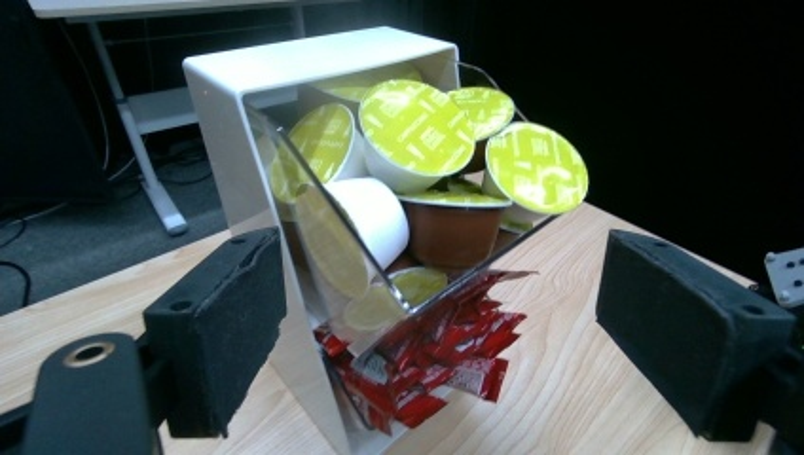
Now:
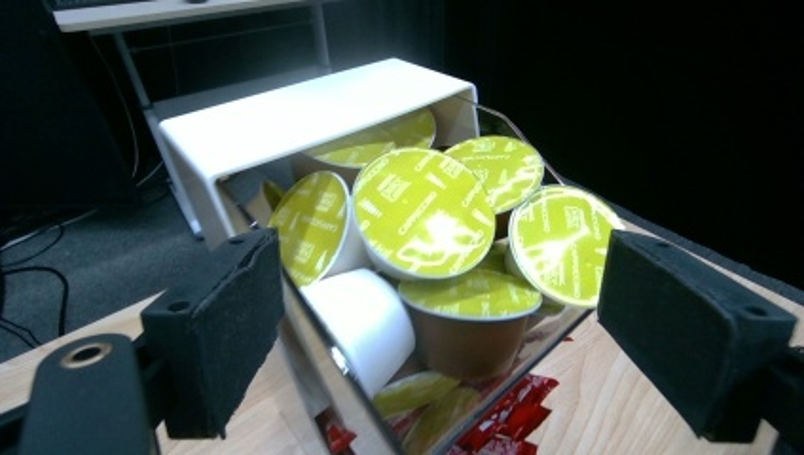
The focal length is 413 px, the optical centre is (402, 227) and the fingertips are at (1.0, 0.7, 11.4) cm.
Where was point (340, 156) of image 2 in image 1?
[344, 92]
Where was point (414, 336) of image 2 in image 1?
[408, 230]
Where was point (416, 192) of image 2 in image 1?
[411, 112]
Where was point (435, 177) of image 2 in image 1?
[426, 103]
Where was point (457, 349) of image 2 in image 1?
[445, 236]
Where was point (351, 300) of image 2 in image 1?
[359, 197]
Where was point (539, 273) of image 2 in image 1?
[510, 186]
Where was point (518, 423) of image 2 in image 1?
[491, 346]
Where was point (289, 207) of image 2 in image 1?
[298, 136]
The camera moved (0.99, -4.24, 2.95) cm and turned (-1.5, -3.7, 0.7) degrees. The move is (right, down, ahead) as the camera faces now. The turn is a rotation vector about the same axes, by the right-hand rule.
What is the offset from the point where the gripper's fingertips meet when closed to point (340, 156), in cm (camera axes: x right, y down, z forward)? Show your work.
Same point in image 1: (344, 92)
Lens distortion: small
With the camera's turn undone = (344, 92) rotated by (1.5, 3.7, -0.7) degrees = (369, 81)
Parallax in y = 81 − 156 = -75 px
Pixels from centre = 81 − 227 = -146 px
Depth = (focal length × move down − pixels from centre × move ahead) ÷ parallax = (413 × (-4.24) − (-146) × 2.95) ÷ (-75) = (-1751.12 − (-430.7)) ÷ (-75) = -1320.42 ÷ (-75) = 17.6 cm
Right of the camera = (x − centre x) × depth ÷ focal length = (340 − 402) × 17.6 ÷ 413 = -2.6 cm
Down from the camera = (y − centre y) × depth ÷ focal length = (156 − 227) × 17.6 ÷ 413 = -3.0 cm
Offset = (right, down, depth) − fingertips = (-2.6, -3.0, 17.6) − (1.0, 0.7, 11.4) = (-3.6, -3.7, 6.2) cm
Is that point where the fingertips would close? no
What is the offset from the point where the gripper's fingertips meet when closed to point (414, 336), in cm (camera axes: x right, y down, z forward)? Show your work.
Same point in image 1: (408, 230)
Lens distortion: small
With the camera's turn undone = (408, 230) rotated by (1.5, 3.7, -0.7) degrees = (435, 219)
Parallax in y = 219 − 336 = -117 px
Pixels from centre = 219 − 227 = -8 px
Depth = (focal length × move down − pixels from centre × move ahead) ÷ parallax = (413 × (-4.24) − (-8) × 2.95) ÷ (-117) = (-1751.12 − (-23.6)) ÷ (-117) = -1727.52 ÷ (-117) = 14.8 cm
Right of the camera = (x − centre x) × depth ÷ focal length = (414 − 402) × 14.8 ÷ 413 = 0.4 cm
Down from the camera = (y − centre y) × depth ÷ focal length = (336 − 227) × 14.8 ÷ 413 = 3.9 cm
Offset = (right, down, depth) − fingertips = (0.4, 3.9, 14.8) − (1.0, 0.7, 11.4) = (-0.6, 3.2, 3.4) cm
Is that point where the fingertips would close? no
